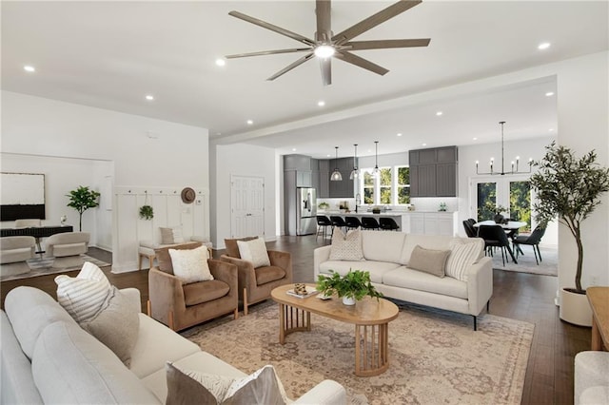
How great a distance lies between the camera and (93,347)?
119 centimetres

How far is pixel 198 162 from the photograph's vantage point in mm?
7328

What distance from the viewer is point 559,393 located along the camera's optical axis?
2.28 metres

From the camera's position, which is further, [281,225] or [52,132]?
[281,225]

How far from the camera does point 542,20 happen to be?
290cm

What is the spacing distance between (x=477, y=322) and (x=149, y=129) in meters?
6.64

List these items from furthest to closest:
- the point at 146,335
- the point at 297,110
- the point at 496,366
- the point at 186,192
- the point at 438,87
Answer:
the point at 186,192 > the point at 297,110 > the point at 438,87 > the point at 496,366 > the point at 146,335

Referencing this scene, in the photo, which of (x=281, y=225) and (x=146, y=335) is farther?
(x=281, y=225)

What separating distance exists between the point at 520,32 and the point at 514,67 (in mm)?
977

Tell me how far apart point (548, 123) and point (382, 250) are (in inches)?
210

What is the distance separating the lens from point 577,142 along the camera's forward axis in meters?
3.67

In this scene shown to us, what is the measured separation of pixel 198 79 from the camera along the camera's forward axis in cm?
430

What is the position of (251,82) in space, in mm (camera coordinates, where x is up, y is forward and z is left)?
(1734, 4449, 761)

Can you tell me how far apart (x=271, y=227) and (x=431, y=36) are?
786cm

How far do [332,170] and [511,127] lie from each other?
651 cm

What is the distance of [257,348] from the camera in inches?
116

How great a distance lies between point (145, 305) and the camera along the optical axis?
160 inches

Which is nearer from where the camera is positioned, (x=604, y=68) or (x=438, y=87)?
(x=604, y=68)

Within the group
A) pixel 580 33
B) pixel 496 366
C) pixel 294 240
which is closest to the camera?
pixel 496 366

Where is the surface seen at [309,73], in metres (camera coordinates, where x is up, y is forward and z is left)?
(1.72, 4.11, -0.07)

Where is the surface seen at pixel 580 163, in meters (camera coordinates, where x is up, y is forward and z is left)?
(0.43, 3.40, -3.04)

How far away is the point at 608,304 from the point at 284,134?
6519mm

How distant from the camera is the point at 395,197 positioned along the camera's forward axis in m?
11.2
